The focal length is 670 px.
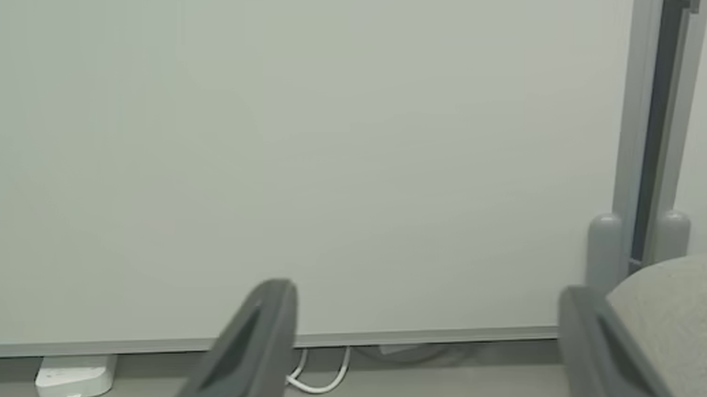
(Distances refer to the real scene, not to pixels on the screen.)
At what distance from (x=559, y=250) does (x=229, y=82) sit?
428mm

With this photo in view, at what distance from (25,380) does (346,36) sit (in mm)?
690

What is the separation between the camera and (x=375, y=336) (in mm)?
873

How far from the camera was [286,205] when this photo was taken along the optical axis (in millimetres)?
804

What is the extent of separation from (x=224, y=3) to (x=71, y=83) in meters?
0.195

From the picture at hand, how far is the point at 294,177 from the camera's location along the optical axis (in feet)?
2.584

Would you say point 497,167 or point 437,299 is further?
point 437,299

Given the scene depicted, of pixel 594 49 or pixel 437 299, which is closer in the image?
pixel 594 49

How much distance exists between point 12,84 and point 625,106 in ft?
2.182

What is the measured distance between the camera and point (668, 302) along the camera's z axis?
0.428m

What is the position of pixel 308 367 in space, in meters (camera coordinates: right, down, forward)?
(-0.064, 0.241, 0.939)

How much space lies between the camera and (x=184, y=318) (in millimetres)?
890

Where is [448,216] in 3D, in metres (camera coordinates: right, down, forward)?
(0.113, 0.022, 0.789)

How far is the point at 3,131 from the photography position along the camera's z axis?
80.0 centimetres

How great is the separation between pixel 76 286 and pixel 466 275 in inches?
19.55

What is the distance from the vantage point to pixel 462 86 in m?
0.723

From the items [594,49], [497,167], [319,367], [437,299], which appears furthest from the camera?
[319,367]

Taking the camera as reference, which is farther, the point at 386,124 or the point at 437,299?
the point at 437,299

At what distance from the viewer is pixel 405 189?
0.779 m

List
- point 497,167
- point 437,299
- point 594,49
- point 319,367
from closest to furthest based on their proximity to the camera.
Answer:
point 594,49, point 497,167, point 437,299, point 319,367

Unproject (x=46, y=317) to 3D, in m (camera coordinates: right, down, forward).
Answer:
(-0.402, 0.159, 0.911)

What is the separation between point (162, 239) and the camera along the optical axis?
84.1 centimetres

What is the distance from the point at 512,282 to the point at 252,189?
1.105 feet
